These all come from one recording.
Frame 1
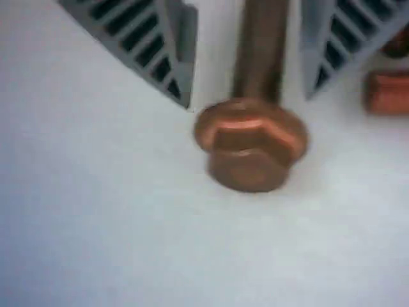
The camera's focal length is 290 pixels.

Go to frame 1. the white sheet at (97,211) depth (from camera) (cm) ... 16.7
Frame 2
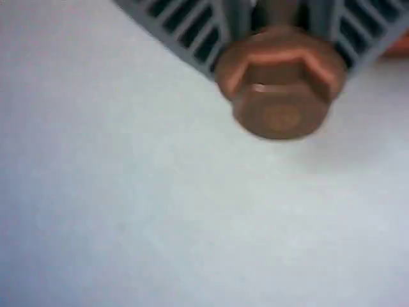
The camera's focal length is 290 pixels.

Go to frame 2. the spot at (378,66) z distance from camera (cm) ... 12.7
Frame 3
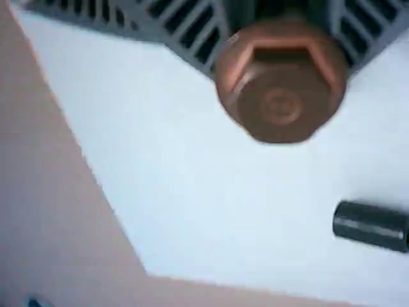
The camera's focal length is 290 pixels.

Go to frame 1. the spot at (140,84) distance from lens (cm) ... 13.6
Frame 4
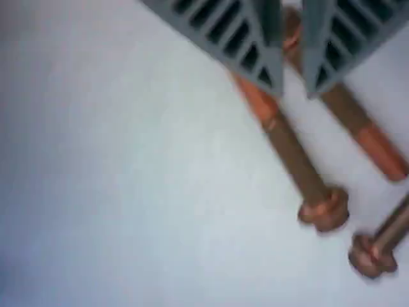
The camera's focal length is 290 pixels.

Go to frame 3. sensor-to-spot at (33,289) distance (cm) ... 17.4
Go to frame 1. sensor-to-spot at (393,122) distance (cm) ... 13.3
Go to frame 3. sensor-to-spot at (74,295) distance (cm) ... 18.2
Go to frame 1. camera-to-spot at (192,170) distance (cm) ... 15.2
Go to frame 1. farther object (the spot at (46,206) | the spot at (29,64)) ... spot at (46,206)
